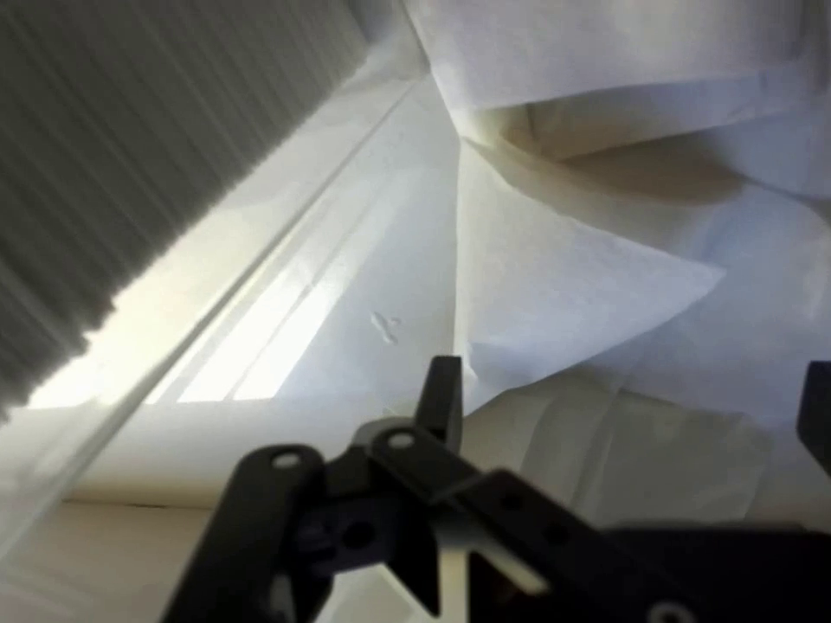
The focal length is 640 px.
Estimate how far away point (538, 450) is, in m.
0.217
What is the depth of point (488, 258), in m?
0.176
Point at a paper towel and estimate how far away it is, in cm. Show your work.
Location: (518, 50)
Edge pixels: (428, 54), (796, 54)
Size in pixels = 796 - 428 = 368 px
Actual size ~ 8.5 cm
Distance = focal length * actual size / size in pixels = 640 * 8.5 / 368 = 14.8 cm
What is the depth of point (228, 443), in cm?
36.7
